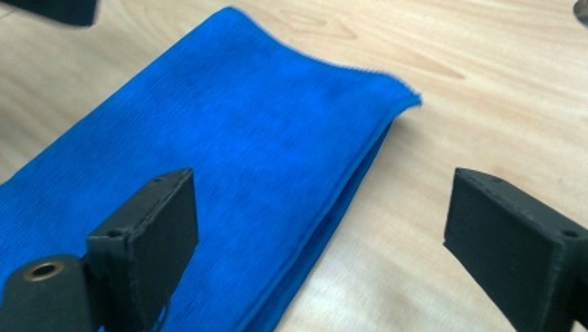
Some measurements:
From where this photo was taken, how far away is the blue cloth at column 220, row 158? Use a full sentence.
Answer:
The blue cloth at column 220, row 158 is at a depth of 17 centimeters.
depth check: the point at column 8, row 167 vs the point at column 143, row 215, which is farther
Use a full sentence.
Answer:
Of the point at column 8, row 167 and the point at column 143, row 215, the one sitting further away is the point at column 8, row 167.
From this vantage point, how far off is the point at column 352, row 252? Use a full sentence.
Answer:
In this image, the depth of the point at column 352, row 252 is roughly 15 centimeters.
Tell me how far into the scene the point at column 399, row 33 sits, measured from the camera. Use a full sentence.
Answer:
From where the picture was taken, the point at column 399, row 33 is about 22 centimeters away.
